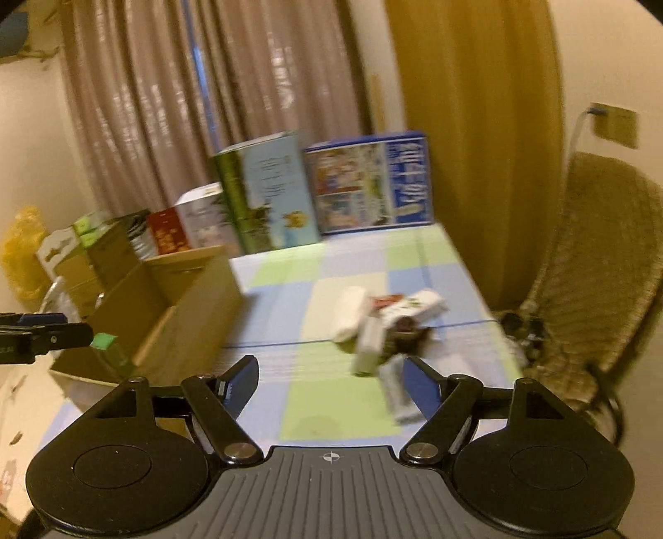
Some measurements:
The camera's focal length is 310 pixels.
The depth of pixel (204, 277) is 469 millimetres.
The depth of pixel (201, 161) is 1523 millimetres.
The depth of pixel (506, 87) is 600 millimetres.
